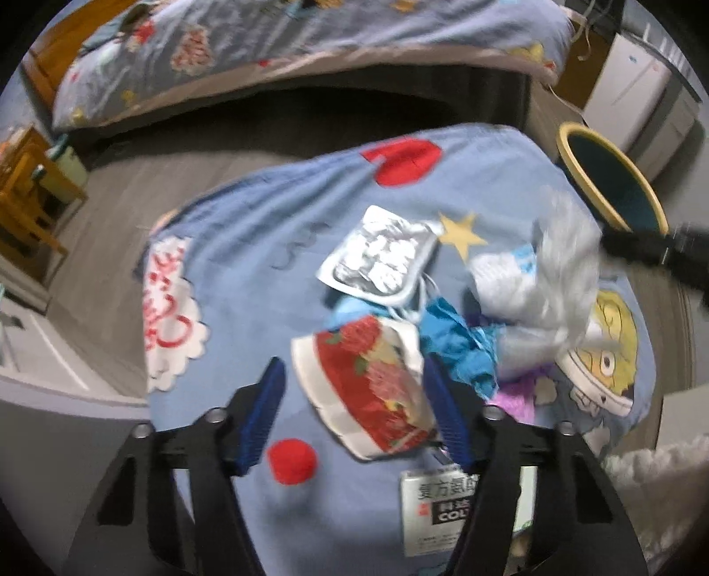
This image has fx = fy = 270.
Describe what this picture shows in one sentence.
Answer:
A robot gripper reaches over a blue cartoon-patterned cloth holding a crumpled red floral cup, a foil blister pack, a box and assorted wrappers, with a bed in the background.
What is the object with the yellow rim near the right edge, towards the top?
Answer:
It looks like a round, dark bin or bucket with a yellow rim.
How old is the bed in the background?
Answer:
Can't tell from the photo.
Could you estimate how far point (x=446, y=315) is from the camera (centimeters)?
Answer:
15.7 centimetres
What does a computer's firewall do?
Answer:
It monitors network traffic and blocks connections that its rules don't allow.
Does the camera see the crushed red floral paper cup at (x=368, y=390) from a shorter distance than point (x=486, y=112)?
Answer:
yep
Point (x=212, y=367): how much farther than the medicine box at (x=437, y=510) (centimeters)?
Answer:
6.2 centimetres
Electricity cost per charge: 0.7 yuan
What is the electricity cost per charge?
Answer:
0.7 yuan
what is distance between the silver foil blister pack at (x=381, y=257) and point (x=446, y=315)
Measure in centimeters.
Answer:
6.7 centimetres
